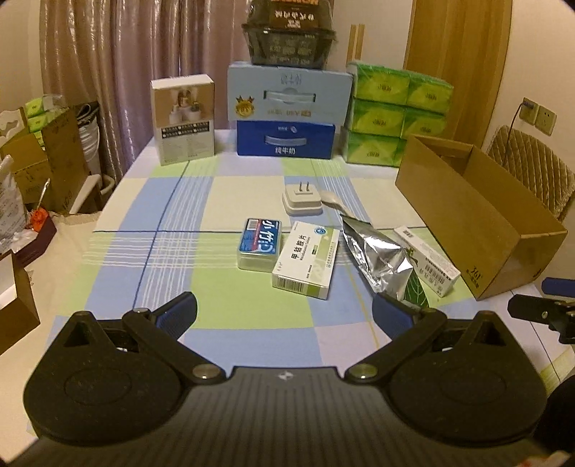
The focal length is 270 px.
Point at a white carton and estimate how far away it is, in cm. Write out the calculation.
Position in the image: (304, 266)
Edge pixels: (280, 253), (333, 264)
Apparent span = √((333 − 280)² + (264 − 253)²) = 54 px
Real span ≈ 7.0 cm
Distance = focal length × real span ÷ apparent span = 270 × 7.0 ÷ 54 = 35.0 cm
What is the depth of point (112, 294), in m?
0.291
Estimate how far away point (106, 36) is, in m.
0.930
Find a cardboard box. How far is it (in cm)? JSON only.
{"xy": [498, 234], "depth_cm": 28.3}
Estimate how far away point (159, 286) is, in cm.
31.4
